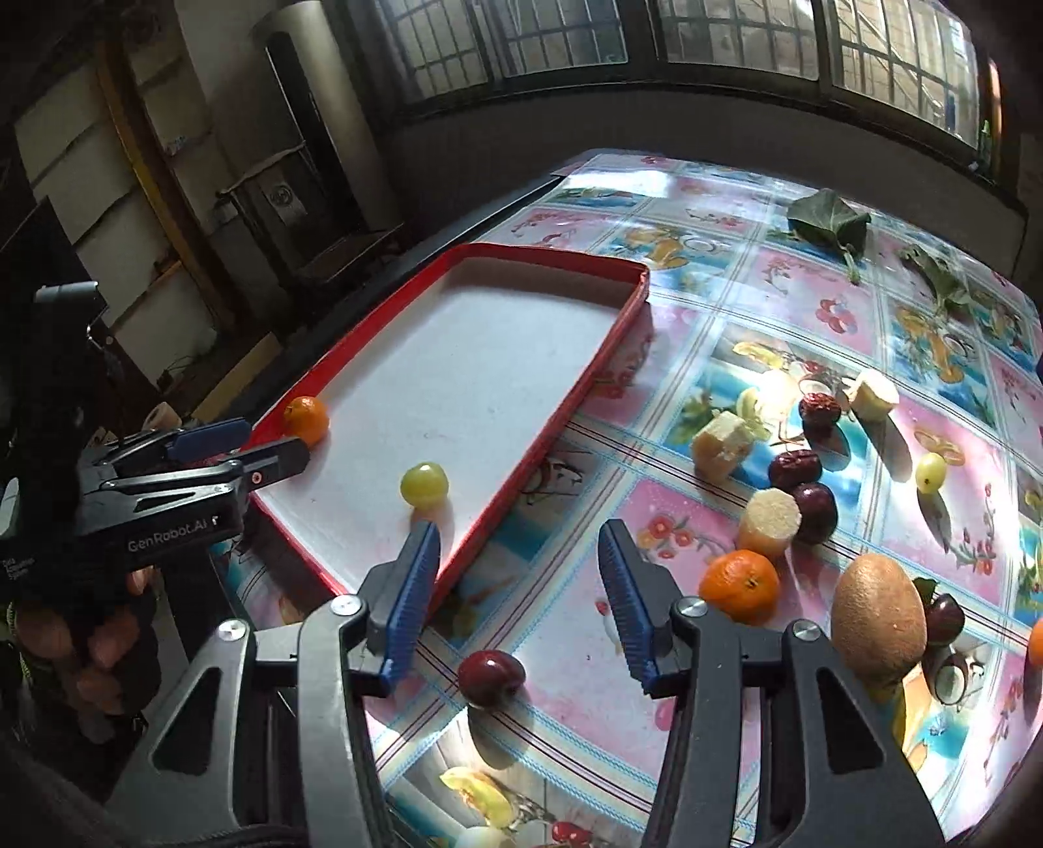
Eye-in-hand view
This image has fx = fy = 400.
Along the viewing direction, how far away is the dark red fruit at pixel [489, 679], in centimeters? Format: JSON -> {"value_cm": 13.6}
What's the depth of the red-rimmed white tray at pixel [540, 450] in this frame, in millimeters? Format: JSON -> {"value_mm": 208}
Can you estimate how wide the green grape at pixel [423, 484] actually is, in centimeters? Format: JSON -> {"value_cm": 2.7}
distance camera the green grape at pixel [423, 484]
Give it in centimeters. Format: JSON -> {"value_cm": 20.3}
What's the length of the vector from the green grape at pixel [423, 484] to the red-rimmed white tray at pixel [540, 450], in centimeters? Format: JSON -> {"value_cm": 6.4}
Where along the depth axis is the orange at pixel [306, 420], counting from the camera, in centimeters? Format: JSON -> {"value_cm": 25.8}
